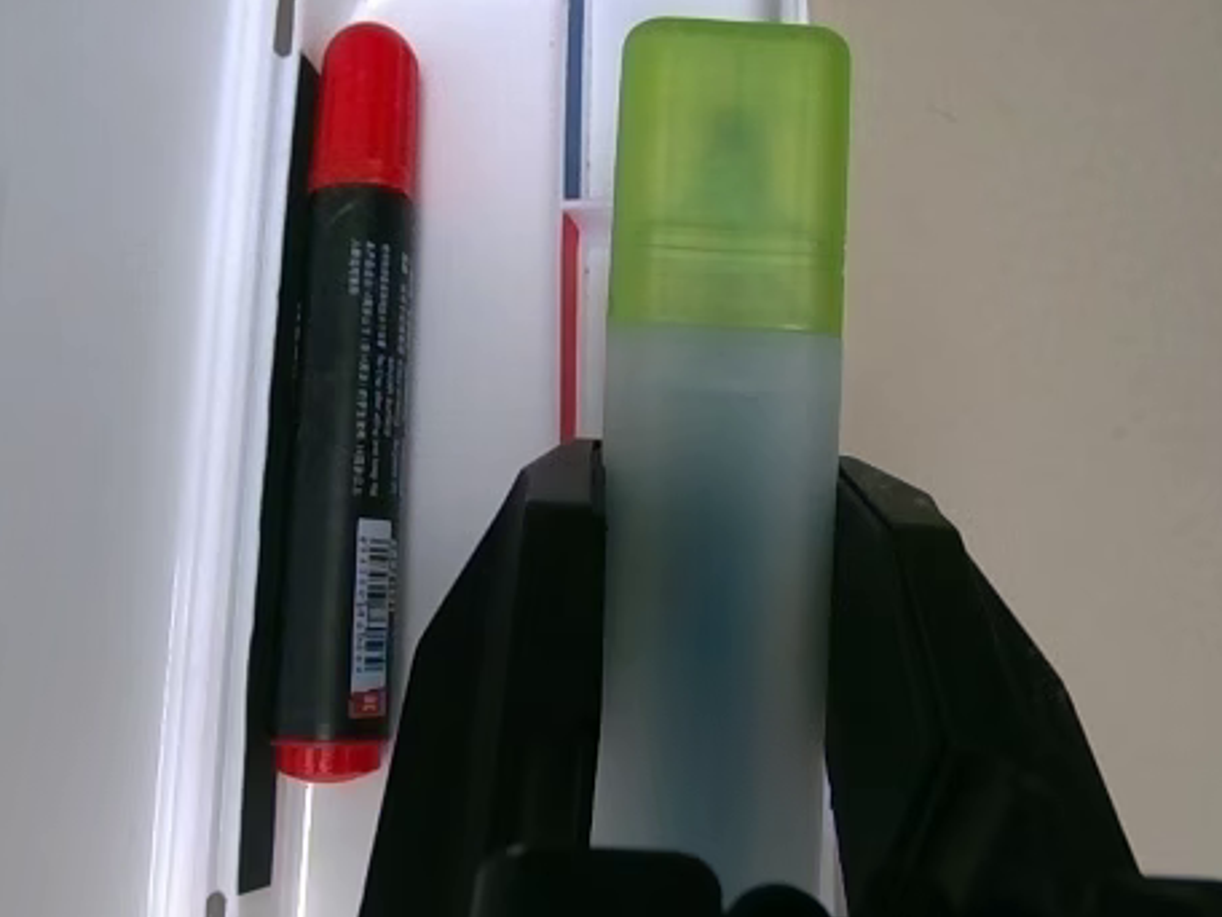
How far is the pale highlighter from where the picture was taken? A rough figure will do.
It's 11cm away.
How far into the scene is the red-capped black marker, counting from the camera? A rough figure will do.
It's 16cm away.
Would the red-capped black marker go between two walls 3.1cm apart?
Yes.
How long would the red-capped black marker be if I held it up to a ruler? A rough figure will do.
It measures roughly 12cm.
